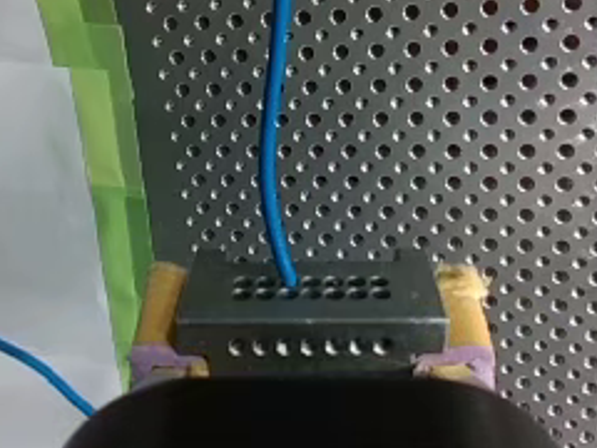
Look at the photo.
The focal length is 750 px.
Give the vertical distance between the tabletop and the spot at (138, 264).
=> approximately 0 mm
